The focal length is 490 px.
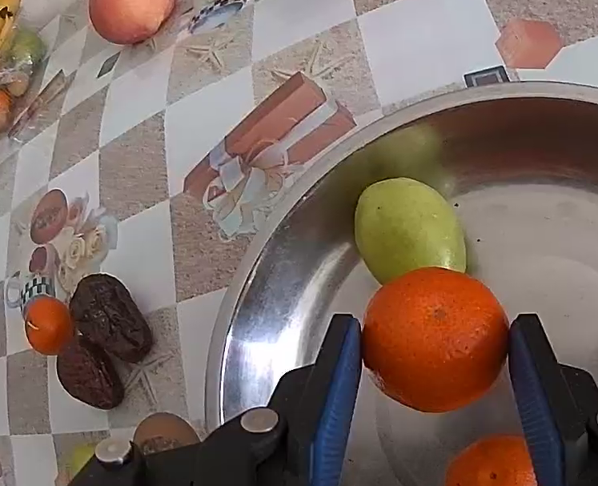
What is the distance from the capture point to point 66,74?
0.417 metres

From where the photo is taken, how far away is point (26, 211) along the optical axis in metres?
0.366

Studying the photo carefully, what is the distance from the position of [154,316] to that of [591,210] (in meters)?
0.225

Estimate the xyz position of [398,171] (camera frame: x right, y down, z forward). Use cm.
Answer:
(4.0, -2.9, 19.6)

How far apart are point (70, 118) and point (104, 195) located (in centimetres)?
10.4

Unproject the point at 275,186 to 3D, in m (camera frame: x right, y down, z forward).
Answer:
(-0.012, -0.028, 0.246)

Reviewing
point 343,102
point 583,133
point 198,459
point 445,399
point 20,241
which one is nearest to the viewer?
point 198,459

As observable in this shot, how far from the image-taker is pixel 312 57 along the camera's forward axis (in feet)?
0.829

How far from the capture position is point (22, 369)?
0.321 metres

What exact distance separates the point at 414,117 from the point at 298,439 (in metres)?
0.140

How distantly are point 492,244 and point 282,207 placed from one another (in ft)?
0.284

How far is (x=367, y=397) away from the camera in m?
0.195

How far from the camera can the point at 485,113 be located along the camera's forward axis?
0.575ft

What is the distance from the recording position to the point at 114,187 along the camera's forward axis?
0.310 metres

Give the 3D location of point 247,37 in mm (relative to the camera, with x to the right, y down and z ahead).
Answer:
(-37, -125, 288)

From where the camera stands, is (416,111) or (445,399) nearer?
(445,399)

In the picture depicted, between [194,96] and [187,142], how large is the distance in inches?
1.25

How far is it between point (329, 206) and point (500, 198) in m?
0.071

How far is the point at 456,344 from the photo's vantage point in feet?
0.369

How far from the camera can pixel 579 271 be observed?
0.545 feet

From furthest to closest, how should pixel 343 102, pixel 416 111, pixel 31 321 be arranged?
1. pixel 31 321
2. pixel 343 102
3. pixel 416 111

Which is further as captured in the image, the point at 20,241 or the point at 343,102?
the point at 20,241

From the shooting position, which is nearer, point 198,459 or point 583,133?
point 198,459
